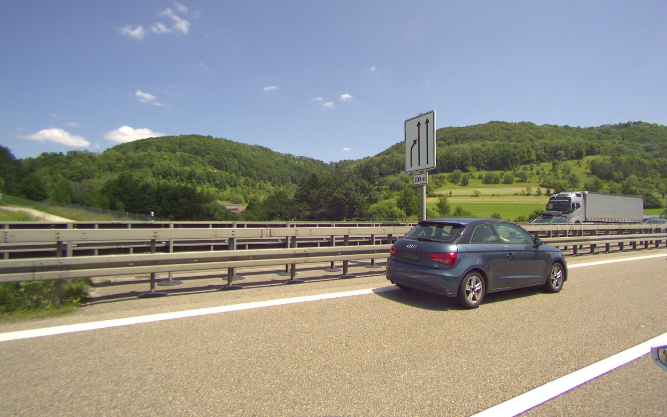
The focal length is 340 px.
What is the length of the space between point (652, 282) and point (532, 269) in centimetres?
357

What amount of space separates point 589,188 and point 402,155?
36.2 metres

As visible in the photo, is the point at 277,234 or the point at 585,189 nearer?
the point at 277,234

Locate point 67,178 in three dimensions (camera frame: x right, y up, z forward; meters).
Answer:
(-51.87, 6.05, 66.18)

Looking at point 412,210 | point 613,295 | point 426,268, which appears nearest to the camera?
point 426,268

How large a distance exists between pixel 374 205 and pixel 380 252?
73.4 m

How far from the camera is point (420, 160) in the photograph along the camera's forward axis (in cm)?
999

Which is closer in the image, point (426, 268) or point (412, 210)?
point (426, 268)

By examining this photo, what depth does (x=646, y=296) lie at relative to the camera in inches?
243

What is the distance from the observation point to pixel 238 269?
8.59 metres

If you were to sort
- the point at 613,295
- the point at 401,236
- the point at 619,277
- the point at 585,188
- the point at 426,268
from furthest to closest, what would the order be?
the point at 585,188, the point at 619,277, the point at 613,295, the point at 401,236, the point at 426,268

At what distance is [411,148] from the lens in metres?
10.3

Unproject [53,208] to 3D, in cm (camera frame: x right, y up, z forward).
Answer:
(-4915, 42, 5946)

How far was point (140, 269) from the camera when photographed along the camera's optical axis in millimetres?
5618

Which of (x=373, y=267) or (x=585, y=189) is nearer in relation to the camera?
(x=373, y=267)

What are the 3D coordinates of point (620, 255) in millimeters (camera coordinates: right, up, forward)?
(10042, -1516, 12089)

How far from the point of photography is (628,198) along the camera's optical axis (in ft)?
135

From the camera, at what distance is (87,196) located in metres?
71.7

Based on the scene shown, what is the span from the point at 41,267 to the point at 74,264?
371 mm

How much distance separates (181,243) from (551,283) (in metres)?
7.90

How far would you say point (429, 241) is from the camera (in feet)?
16.9

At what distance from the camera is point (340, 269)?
8.08m

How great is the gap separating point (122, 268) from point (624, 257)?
48.1ft
